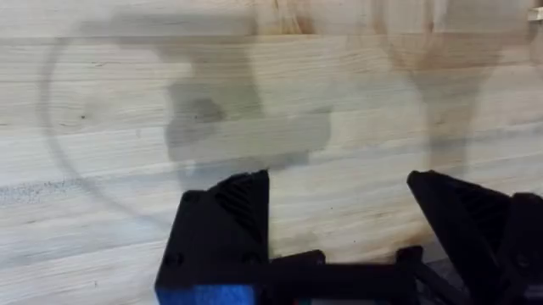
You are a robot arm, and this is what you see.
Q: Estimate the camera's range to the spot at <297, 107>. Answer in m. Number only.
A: 0.370
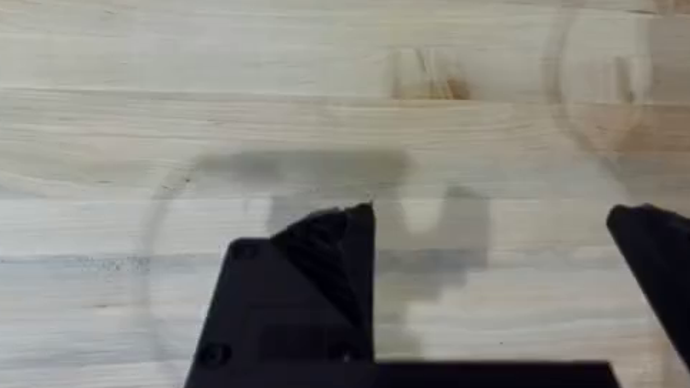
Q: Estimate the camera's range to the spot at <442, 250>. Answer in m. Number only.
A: 0.472
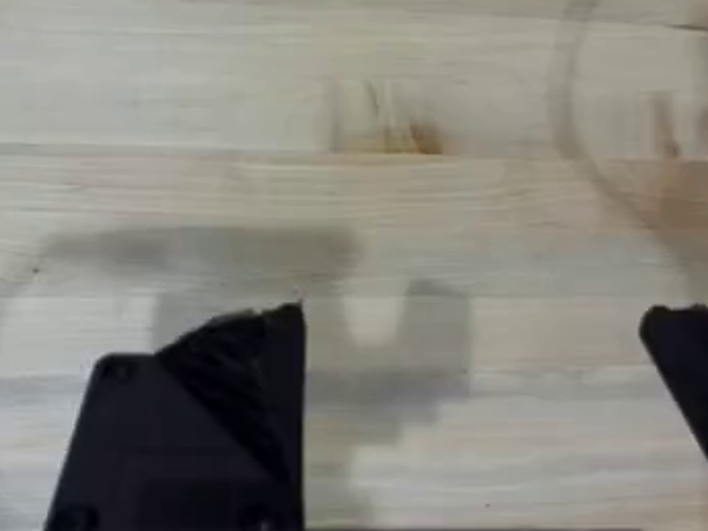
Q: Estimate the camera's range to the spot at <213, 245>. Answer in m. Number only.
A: 0.455
